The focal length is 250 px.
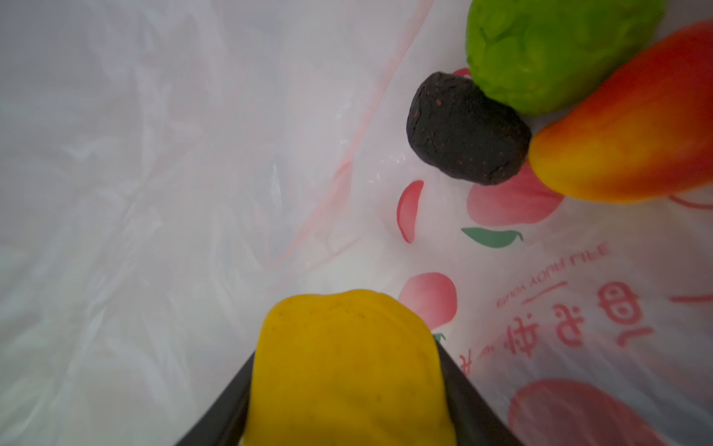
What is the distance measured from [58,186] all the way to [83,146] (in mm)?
71

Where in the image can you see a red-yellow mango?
(632,127)

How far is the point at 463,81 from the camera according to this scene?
15.1 centimetres

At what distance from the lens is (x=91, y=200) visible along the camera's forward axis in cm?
43.0

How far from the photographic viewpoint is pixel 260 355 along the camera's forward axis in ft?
0.261

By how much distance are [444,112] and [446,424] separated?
5.67 inches

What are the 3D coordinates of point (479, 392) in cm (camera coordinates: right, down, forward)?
(3.8, 4.7, 7.1)

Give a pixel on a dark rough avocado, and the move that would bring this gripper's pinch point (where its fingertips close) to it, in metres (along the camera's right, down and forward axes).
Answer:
(466, 131), offset (0.069, -0.097, 0.053)

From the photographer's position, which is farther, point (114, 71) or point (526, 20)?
point (114, 71)

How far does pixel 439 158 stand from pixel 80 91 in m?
0.560

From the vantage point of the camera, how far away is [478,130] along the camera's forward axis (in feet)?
0.476

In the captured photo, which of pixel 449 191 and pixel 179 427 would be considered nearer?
pixel 179 427

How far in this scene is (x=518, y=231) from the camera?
0.549ft

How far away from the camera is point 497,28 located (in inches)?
4.21

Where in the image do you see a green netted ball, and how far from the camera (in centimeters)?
(547, 49), 10.2 centimeters

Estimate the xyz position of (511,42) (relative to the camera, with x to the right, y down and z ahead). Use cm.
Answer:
(7.0, -6.8, 10.6)

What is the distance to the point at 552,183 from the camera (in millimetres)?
134

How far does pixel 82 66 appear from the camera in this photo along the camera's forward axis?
15.41 inches

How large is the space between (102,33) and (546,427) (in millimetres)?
669

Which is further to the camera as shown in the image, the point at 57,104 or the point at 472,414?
the point at 57,104
